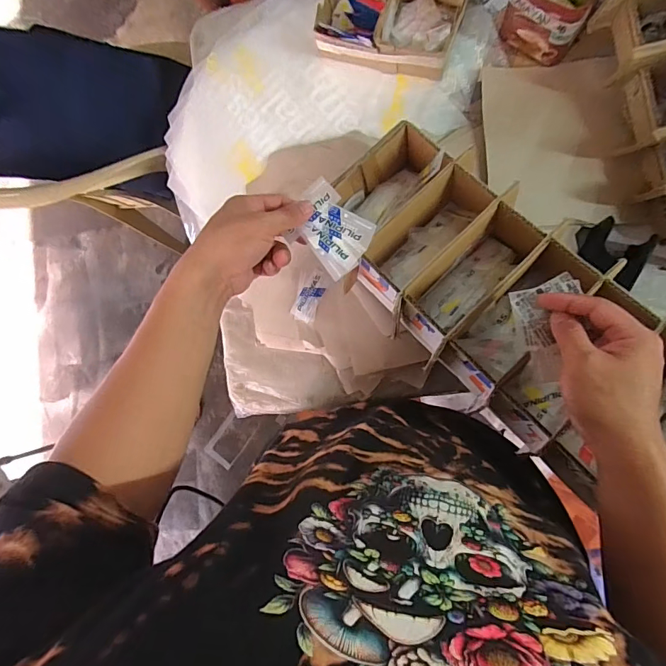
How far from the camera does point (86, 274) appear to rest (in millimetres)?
1485

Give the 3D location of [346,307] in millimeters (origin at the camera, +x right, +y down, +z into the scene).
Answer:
(18, -33, 541)

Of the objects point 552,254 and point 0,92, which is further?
point 0,92

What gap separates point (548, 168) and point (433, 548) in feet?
1.571

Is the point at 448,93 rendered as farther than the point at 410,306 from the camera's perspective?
Yes

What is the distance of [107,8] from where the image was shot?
158.0cm

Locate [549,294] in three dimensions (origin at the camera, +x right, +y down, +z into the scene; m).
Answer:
(0.186, -0.033, 0.363)

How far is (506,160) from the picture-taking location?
1.744 feet

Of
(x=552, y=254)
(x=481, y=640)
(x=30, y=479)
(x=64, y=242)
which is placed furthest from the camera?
(x=64, y=242)

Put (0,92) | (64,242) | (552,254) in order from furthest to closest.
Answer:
1. (64,242)
2. (0,92)
3. (552,254)

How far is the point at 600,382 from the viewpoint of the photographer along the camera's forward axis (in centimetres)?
30.9

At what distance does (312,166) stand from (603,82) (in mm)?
371

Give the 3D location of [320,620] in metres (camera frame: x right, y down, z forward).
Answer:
(-0.005, 0.122, 0.180)

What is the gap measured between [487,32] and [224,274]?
494 millimetres

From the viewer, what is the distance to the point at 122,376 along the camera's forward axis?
34.0cm

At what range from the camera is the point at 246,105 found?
61.4 cm

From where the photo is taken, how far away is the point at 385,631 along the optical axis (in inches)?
7.22

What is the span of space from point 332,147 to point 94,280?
1.242 m

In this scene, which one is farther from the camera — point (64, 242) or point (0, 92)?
point (64, 242)

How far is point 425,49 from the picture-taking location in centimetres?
52.8

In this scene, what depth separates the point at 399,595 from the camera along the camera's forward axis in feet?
0.676

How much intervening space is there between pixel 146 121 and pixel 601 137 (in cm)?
71.9

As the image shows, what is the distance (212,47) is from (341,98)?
8.55 inches
